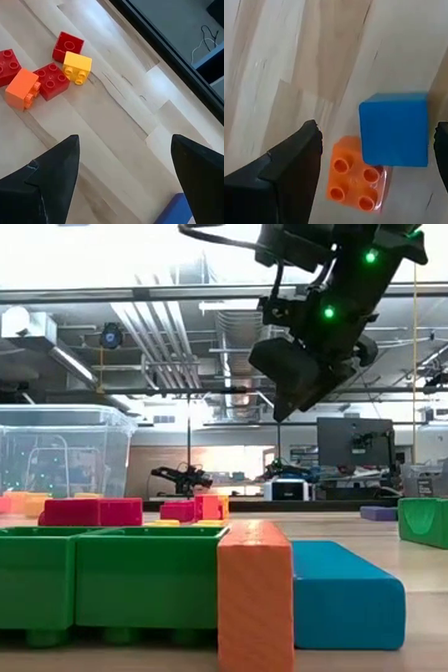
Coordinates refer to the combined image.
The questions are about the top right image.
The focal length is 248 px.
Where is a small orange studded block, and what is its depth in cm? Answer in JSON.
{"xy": [356, 181], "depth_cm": 12.9}
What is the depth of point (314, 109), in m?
0.154
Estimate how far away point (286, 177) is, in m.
0.065
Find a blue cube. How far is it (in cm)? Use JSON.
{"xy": [393, 129], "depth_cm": 11.2}
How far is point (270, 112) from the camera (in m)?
0.164
